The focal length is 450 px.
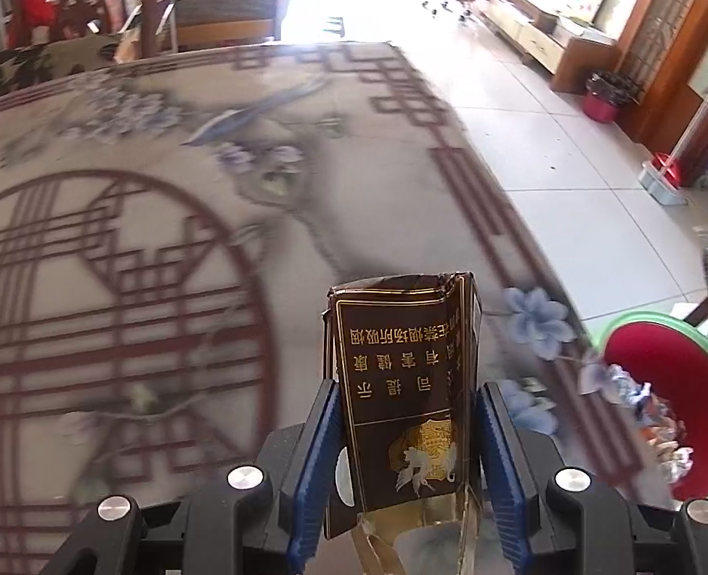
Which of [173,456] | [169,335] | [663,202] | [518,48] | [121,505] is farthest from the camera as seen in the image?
[518,48]

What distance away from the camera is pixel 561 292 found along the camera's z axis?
340 mm

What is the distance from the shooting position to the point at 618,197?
5.478 ft

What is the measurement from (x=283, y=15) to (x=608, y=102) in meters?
1.71

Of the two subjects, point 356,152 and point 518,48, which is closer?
point 356,152

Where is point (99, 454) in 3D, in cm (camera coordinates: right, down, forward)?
(-16.1, 10.2, 23.1)

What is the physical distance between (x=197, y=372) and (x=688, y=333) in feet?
1.71

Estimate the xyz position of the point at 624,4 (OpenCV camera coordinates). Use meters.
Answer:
(1.514, -1.675, 1.862)

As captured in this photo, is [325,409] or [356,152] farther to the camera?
[356,152]

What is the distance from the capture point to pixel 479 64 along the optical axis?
7.473 ft

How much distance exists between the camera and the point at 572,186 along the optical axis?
166.7cm

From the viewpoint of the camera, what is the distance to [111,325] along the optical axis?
28.5cm

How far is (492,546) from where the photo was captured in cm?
22.1

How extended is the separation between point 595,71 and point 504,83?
23.14 inches

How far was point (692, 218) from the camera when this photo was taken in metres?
1.67

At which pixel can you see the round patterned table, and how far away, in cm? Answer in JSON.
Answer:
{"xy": [47, 305], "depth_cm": 28.7}

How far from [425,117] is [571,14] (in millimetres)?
2591

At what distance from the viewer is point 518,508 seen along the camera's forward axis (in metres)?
0.07
